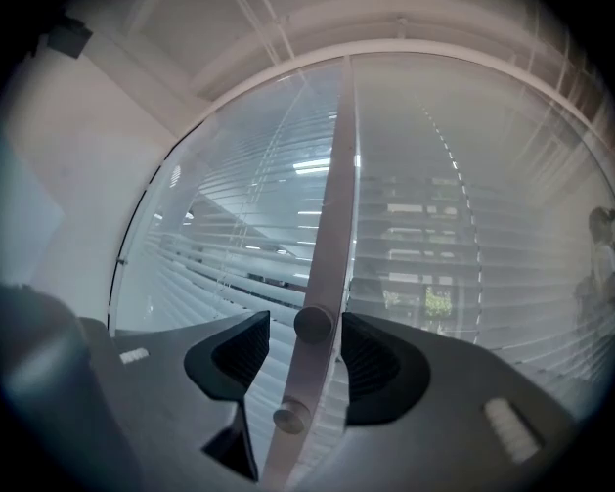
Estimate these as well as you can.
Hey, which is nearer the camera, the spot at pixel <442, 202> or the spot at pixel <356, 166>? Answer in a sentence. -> The spot at pixel <442, 202> sits closer.
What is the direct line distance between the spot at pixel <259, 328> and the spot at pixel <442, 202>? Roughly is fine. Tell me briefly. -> Somewhere around 0.20 meters.
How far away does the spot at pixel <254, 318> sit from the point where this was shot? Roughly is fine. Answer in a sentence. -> The spot at pixel <254, 318> sits about 0.08 meters away.
